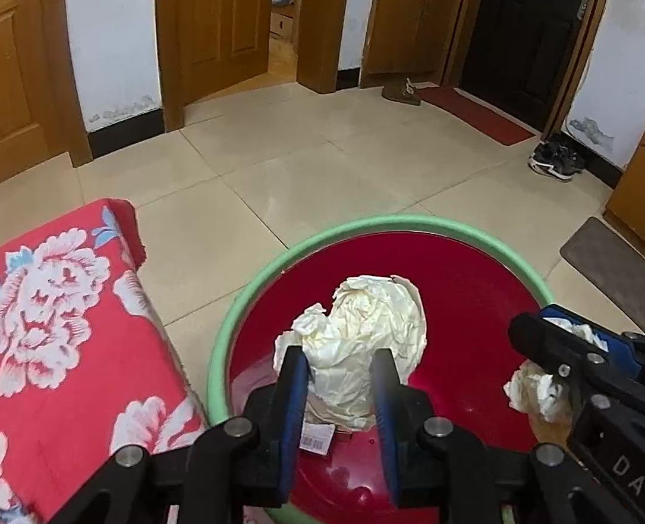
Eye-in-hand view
(1) Locate a crumpled cream paper wad and estimate the distance from the camera (cm). Return JSON.
Solution: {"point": [365, 330], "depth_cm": 12.4}
(2) I need the actual distance from the surface at column 616, row 60 to the surface at column 317, row 53, not the on-screen one. Measure in cm. Return JSON.
Solution: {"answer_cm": 168.2}
(3) Does the photo show a red floral cloth? Return JSON.
Solution: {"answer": true}
(4) Which is closer: the surface at column 35, row 353, the surface at column 305, row 50? Return JSON.
Solution: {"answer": "surface at column 35, row 353"}
